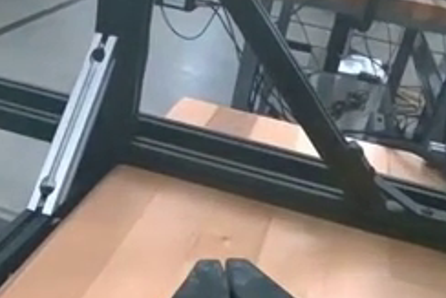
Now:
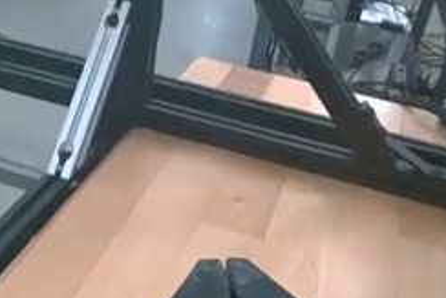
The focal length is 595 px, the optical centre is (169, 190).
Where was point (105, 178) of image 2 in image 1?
[88, 214]
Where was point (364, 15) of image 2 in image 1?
[342, 66]
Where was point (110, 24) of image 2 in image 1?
[96, 59]
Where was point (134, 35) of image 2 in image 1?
[120, 70]
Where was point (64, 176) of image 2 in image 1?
[46, 212]
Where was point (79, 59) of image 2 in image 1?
[63, 95]
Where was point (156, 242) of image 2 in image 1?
[141, 280]
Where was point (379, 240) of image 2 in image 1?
[371, 280]
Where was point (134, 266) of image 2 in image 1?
out of view
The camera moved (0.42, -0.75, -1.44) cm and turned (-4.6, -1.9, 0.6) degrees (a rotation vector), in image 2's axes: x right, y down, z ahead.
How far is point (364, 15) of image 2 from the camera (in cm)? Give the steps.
Match in image 1: (342, 66)
Lens distortion: small
Without the rotation = (342, 66) rotated by (4.6, 1.9, -0.6) degrees = (366, 12)
Parallax in y = 12 − 15 = -3 px, too small to triangulate
Estimated depth ≈ 296.7 cm
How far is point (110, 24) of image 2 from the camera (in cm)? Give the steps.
Match in image 1: (96, 59)
Lens distortion: small
Without the rotation = (96, 59) rotated by (4.6, 1.9, -0.6) degrees = (113, 9)
Parallax in y = 9 − 24 = -15 px
Pixels from centre = 9 − 190 = -181 px
Depth = (focal length × move down − pixels from centre × move ahead) / parallax = (595 × (-0.75) − (-181) × (-1.44)) / (-15) = (-446.25 − 260.64) / (-15) = -706.89 / (-15) = 47.1 cm
